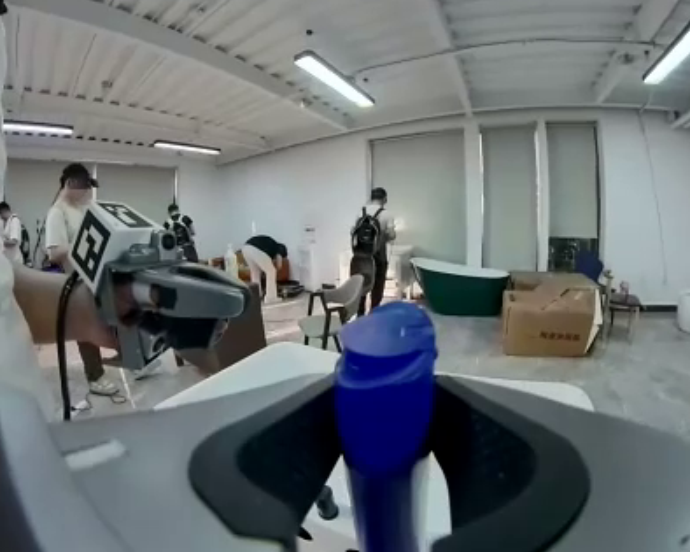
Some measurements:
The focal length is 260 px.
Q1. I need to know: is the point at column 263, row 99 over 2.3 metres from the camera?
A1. yes

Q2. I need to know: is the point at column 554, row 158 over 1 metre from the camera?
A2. yes

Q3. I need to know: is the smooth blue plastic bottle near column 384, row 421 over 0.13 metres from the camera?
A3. no

